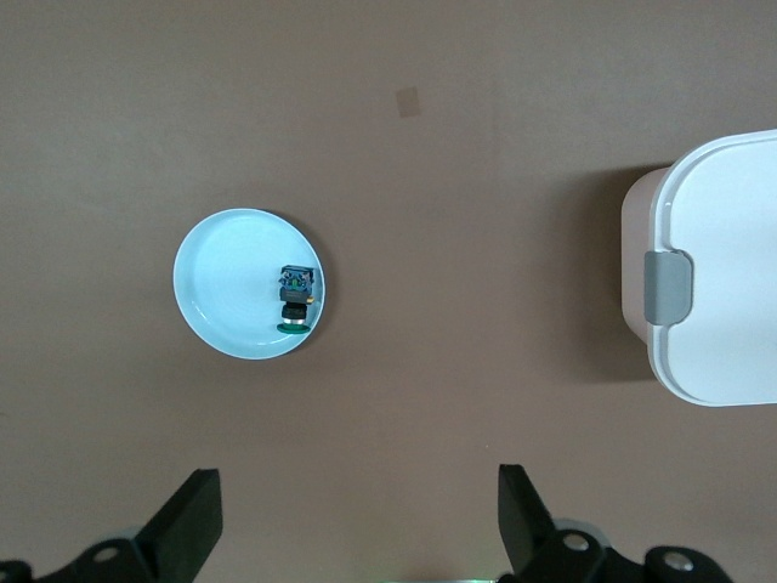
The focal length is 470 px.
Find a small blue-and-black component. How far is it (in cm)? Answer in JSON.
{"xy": [295, 296], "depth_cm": 55.0}
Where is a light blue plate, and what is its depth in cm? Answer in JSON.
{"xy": [225, 292], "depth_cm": 58.5}
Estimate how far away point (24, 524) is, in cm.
68.9
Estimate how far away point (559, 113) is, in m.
0.515
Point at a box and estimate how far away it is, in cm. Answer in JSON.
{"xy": [729, 269], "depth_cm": 39.2}
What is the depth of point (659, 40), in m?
0.492
